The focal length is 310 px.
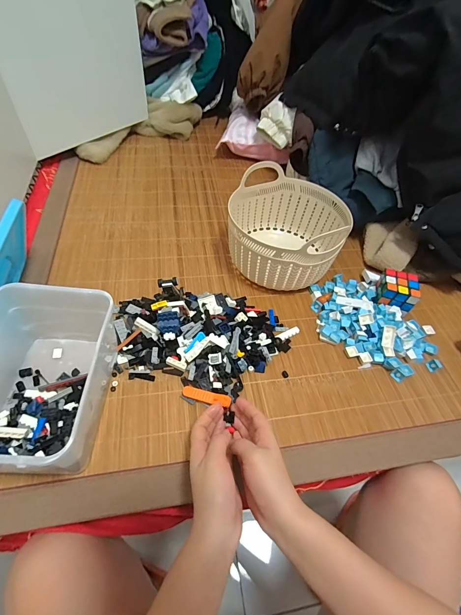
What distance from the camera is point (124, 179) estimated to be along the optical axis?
803 millimetres

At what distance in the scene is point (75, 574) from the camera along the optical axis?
1.144 feet

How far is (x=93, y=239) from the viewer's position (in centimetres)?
65.4

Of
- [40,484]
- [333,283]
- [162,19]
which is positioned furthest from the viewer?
[162,19]

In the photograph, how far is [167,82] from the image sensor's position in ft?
3.009

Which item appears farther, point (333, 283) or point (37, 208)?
point (37, 208)

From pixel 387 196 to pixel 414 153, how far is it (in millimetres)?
98

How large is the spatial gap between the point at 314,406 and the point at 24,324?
45.1cm

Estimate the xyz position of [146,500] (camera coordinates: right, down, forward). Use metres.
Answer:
(-0.104, 0.238, 0.381)

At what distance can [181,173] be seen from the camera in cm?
84.0

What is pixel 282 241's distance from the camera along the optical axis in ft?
2.408

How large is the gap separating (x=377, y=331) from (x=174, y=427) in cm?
37.6

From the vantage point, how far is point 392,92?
53.0cm

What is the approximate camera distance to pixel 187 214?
739 millimetres

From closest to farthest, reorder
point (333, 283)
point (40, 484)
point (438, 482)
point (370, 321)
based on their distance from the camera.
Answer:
point (40, 484) < point (438, 482) < point (370, 321) < point (333, 283)

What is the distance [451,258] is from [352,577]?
0.568 meters

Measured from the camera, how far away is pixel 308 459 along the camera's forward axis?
1.393 ft

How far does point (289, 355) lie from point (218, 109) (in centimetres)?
93.0

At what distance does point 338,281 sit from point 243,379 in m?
0.301

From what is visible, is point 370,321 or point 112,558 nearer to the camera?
point 112,558

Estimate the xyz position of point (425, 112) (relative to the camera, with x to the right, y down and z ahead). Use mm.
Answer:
(330, -328, 521)

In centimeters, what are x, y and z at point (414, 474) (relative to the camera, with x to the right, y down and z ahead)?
(25.6, 23.2, 43.0)

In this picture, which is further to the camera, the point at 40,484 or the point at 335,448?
the point at 335,448
